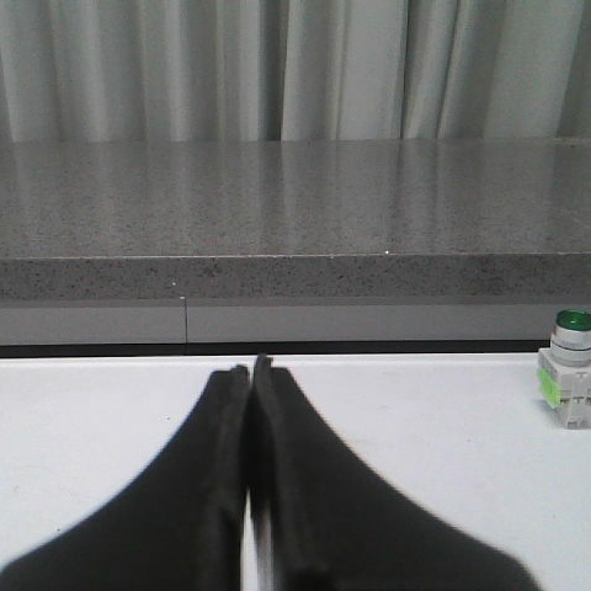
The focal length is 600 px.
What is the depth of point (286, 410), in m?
0.10
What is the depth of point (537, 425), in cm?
44.1
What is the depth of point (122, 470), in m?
0.40
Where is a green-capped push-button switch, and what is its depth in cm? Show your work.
Pixel: (570, 385)
Endpoints: (560, 310), (578, 426)
Size in pixels = √((578 - 560)² + (426 - 310)²) = 117 px
Actual size ≈ 8.4 cm
Depth = focal length · actual size / size in pixels = 600 · 8.4 / 117 = 43.1 cm
